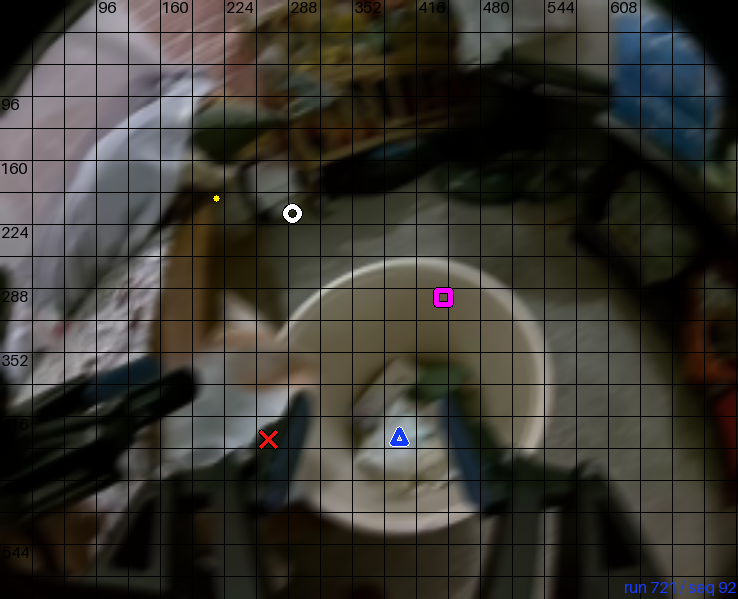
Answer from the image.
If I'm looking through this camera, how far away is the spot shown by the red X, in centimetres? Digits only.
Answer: 8.7
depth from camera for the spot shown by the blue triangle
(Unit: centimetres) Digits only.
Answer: 34.8
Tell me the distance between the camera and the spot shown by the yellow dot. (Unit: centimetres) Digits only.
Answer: 41.4
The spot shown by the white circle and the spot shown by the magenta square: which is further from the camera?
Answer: spot shown by the white circle
